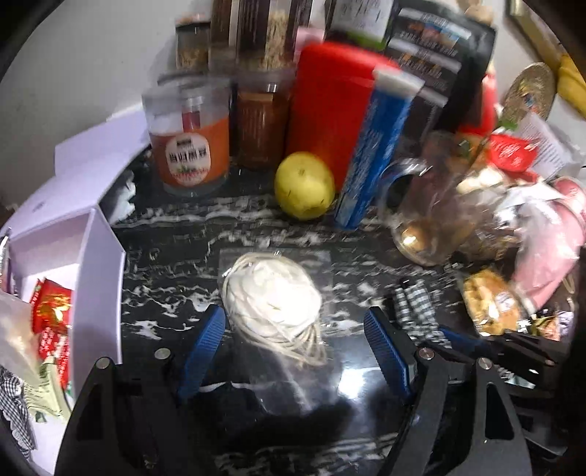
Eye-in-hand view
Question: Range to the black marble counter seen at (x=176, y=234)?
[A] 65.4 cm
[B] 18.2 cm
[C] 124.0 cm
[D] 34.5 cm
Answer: [B]

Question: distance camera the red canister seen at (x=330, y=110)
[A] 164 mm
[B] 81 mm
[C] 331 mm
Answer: [A]

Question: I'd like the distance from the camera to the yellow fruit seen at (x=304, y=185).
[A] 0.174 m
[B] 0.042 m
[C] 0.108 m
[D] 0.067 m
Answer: [A]

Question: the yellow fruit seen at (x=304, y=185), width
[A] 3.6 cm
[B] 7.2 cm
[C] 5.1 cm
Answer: [C]

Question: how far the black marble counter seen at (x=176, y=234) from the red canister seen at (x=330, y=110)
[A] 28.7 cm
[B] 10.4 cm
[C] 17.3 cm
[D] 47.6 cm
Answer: [C]

